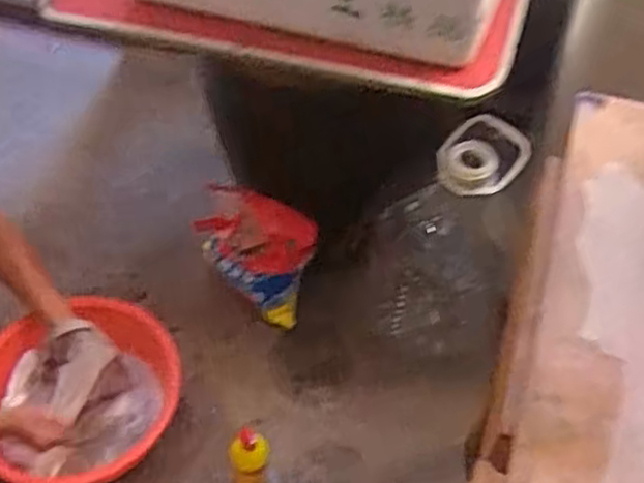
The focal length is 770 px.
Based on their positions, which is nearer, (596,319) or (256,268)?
(596,319)

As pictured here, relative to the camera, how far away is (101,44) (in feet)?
6.551

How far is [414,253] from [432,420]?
0.318 meters

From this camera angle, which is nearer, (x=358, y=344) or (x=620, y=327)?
(x=620, y=327)

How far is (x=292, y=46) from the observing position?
1220 millimetres

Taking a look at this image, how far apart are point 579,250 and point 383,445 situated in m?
0.847

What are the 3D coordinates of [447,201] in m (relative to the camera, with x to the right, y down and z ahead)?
(0.211, -0.068, 1.326)

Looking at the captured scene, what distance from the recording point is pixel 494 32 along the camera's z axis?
135.1 cm

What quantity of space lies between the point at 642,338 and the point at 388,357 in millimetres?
954

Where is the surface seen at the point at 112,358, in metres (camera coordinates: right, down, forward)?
(-0.394, 0.220, 1.417)

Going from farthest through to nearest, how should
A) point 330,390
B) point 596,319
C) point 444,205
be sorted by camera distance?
point 330,390 > point 444,205 > point 596,319

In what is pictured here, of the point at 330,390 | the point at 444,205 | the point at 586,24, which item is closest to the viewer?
the point at 586,24

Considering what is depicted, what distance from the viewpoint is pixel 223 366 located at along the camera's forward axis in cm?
163.0

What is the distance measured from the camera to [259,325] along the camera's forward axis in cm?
165.4

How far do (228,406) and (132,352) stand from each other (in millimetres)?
237

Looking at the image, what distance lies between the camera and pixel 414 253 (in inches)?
59.45

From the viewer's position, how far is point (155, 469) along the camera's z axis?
139.6cm

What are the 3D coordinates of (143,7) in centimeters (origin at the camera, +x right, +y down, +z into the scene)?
(-31.3, -41.0, 133.2)

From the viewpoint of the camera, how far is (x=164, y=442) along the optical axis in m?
1.418

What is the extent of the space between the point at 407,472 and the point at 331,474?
0.137m

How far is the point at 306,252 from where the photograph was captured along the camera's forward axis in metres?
1.548

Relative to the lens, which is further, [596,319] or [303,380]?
[303,380]

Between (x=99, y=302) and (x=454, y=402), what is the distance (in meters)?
0.710
